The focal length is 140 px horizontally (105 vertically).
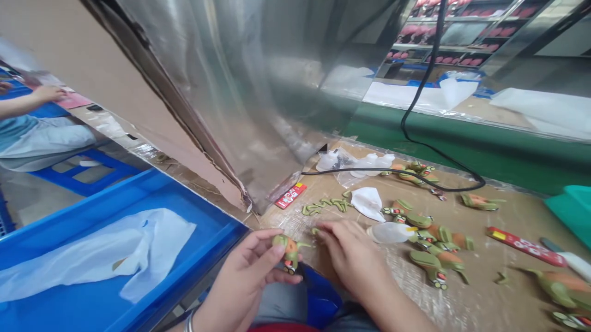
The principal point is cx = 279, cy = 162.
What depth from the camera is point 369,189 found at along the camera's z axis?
333mm

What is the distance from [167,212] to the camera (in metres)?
0.503

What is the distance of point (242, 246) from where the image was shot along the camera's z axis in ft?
0.634

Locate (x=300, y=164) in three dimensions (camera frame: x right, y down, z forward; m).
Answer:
(0.044, 0.006, 0.304)

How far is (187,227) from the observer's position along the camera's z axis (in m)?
0.433

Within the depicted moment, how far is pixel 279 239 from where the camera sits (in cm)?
19.4

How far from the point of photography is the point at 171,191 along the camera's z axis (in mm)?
594

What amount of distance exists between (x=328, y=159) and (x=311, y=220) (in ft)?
0.568

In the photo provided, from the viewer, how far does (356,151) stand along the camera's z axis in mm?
435

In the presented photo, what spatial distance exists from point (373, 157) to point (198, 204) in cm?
57.5

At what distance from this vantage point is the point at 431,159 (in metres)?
0.419

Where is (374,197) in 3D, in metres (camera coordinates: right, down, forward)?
(0.209, 0.103, 0.317)

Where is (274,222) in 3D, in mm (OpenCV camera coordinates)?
(-11, 159, 287)

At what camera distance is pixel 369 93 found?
30.20 inches
